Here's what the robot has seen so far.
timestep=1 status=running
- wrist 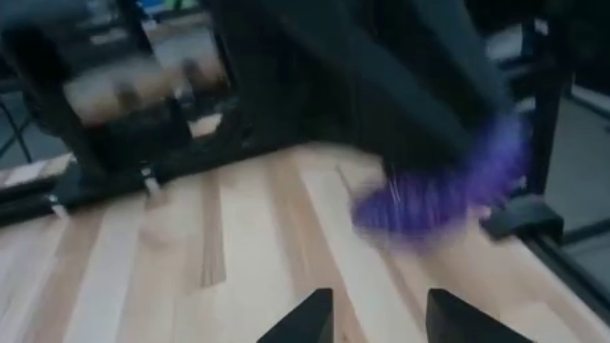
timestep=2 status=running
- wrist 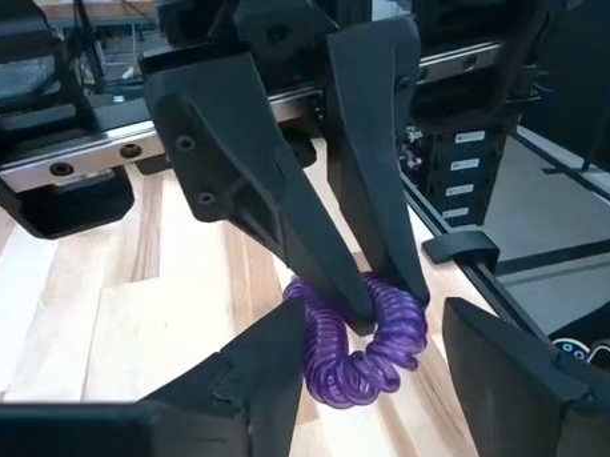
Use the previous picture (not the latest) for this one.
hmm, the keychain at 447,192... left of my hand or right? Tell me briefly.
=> Confirmed: right.
